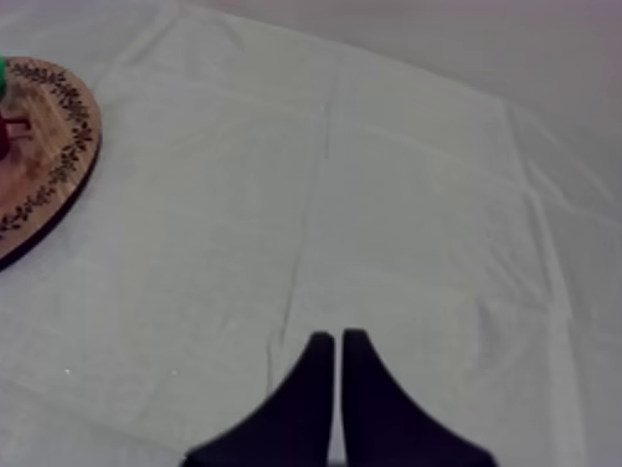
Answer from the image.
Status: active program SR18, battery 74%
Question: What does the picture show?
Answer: A gripper points down over a pale, creased cloth, with part of a round wooden board at the left edge.

Question: point x=482, y=72 or the board @ x=44, y=126 nearer to camera
Return JSON.
Answer: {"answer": "board @ x=44, y=126"}

Question: Measure point x=61, y=119 to the board @ x=44, y=126, straight line. (in cm) Return JSON.
Answer: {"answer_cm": 1.8}

Question: closest to cam between point x=122, y=37 and point x=61, y=119? Return JSON.
Answer: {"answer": "point x=61, y=119"}

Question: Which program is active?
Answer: The active program is SR18.

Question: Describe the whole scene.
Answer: A pale cloth with visible creases covers most of the view. At the left edge is part of a round wooden board with a dark leafy pattern around its rim, holding something red and something green that are cut off by the frame. Dark gripper fingers reach in from the bottom.

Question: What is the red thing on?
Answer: A round wooden board

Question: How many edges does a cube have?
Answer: Twelve edges

